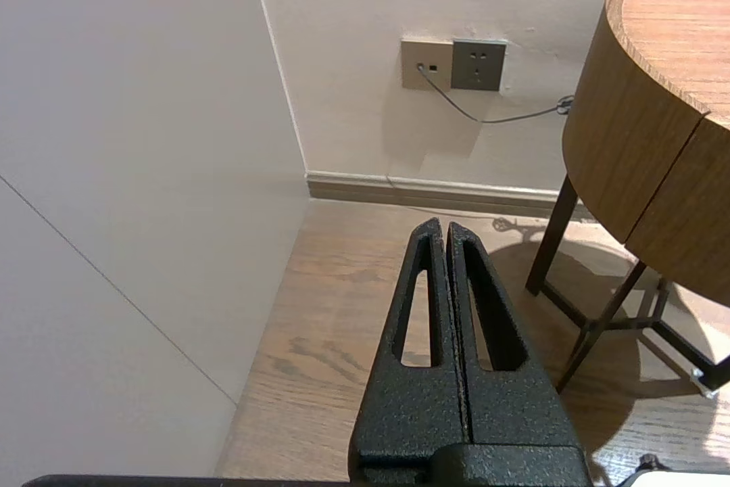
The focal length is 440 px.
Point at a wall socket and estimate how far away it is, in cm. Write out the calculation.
Pixel: (478, 64)
Endpoints: (452, 63), (503, 66)
Size in the image = √((503 − 452)² + (66 − 63)²) = 51 px
True size ≈ 8.8 cm
Depth = focal length × true size / size in the image = 440 × 8.8 / 51 = 75.9 cm
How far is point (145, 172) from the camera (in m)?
0.547
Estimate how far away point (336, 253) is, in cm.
97.5
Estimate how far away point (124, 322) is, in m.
0.556
